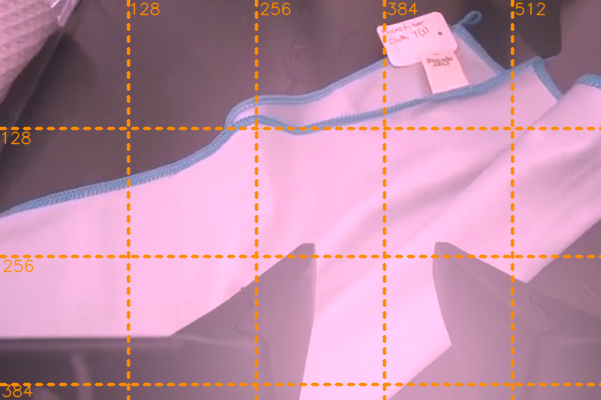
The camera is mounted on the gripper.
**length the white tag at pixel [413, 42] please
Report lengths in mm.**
48

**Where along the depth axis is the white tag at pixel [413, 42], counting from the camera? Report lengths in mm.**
258

